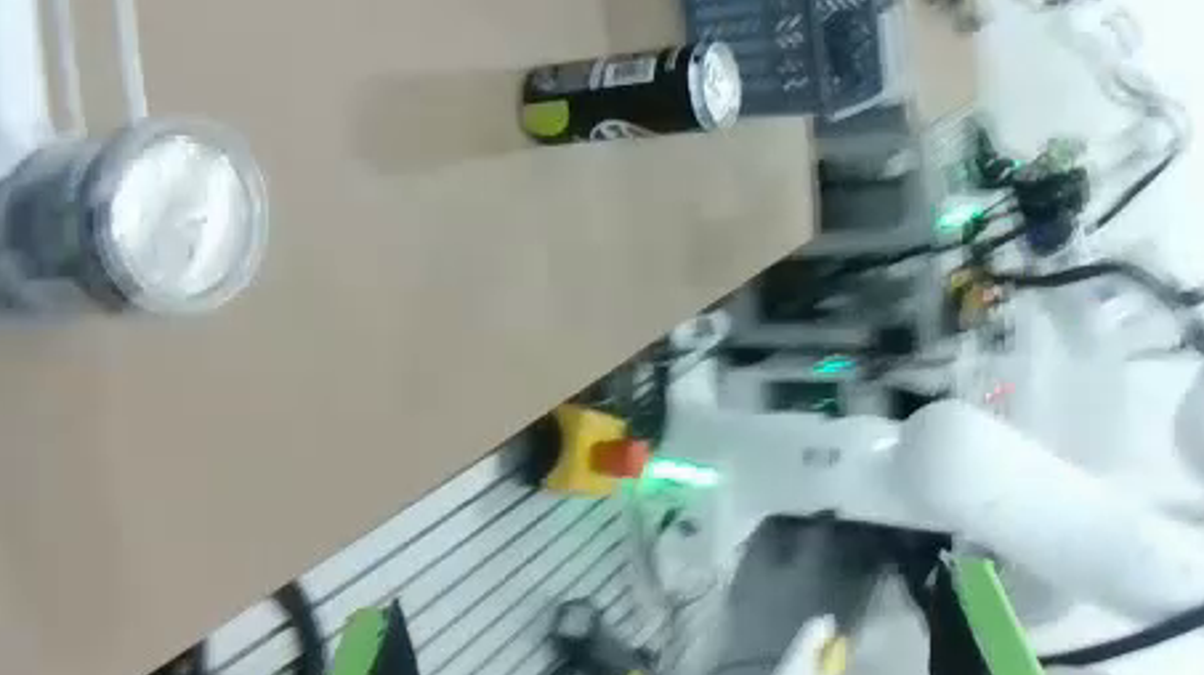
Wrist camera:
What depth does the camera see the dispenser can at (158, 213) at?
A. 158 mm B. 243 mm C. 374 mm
B
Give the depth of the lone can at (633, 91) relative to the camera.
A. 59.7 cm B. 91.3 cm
A
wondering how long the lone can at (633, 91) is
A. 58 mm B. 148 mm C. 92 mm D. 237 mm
B
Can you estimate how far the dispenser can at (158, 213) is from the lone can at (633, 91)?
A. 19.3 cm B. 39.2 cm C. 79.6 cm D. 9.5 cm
B
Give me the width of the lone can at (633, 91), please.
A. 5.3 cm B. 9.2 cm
A
